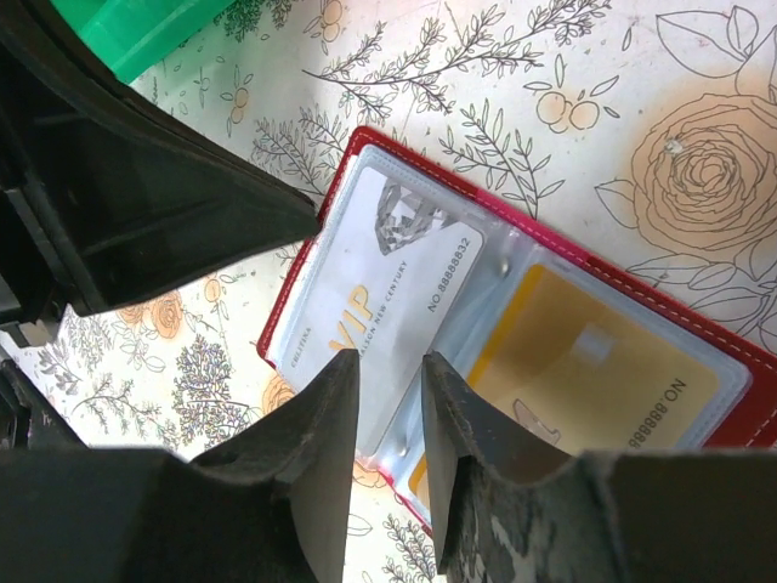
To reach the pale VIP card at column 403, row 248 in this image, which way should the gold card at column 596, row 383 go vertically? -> up
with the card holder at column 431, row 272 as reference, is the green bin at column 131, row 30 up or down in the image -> up
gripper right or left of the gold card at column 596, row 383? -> left
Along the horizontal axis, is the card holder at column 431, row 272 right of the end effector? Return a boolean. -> true
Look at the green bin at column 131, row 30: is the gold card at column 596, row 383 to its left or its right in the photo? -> right
